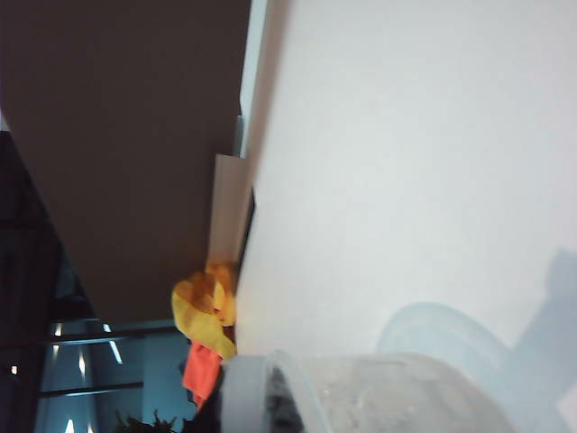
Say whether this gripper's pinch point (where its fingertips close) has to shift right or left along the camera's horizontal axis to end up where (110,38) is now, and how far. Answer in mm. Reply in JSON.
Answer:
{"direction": "left", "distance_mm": 210}

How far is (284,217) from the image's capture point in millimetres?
448

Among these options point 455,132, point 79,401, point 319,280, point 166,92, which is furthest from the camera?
point 79,401

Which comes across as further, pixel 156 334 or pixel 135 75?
pixel 156 334

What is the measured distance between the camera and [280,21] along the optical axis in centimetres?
44.4

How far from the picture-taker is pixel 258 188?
1.950 ft

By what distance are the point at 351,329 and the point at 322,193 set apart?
0.355 feet

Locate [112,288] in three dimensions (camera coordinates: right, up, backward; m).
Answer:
(-0.452, -0.182, -1.026)

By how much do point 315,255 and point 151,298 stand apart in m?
0.883

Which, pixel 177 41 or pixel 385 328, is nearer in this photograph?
pixel 385 328

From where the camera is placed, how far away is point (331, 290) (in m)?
0.312

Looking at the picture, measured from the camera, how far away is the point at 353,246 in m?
0.270

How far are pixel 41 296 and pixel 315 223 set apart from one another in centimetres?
551.7

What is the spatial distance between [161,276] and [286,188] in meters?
0.682

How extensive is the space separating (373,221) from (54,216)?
27.96 inches

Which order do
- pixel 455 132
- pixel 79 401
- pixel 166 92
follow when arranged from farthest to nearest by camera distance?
pixel 79 401 → pixel 166 92 → pixel 455 132

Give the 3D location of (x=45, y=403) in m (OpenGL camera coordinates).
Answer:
(-2.434, -1.848, -4.023)

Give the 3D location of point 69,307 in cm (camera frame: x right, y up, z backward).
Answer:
(-284.4, -116.8, -523.7)

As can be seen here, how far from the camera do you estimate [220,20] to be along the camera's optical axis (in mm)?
499

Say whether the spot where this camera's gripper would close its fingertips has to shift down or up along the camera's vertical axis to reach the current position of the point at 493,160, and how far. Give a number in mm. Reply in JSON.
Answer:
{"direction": "up", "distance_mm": 57}

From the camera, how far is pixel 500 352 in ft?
0.482

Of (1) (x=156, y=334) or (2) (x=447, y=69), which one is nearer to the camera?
(2) (x=447, y=69)

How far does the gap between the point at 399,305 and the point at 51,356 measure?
4.910 meters

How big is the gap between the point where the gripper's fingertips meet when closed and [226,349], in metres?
0.845

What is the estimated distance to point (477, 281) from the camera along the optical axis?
15.7cm

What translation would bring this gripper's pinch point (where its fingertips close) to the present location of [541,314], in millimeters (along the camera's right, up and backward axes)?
(87, 6, -34)

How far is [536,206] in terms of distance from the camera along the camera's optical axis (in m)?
0.130
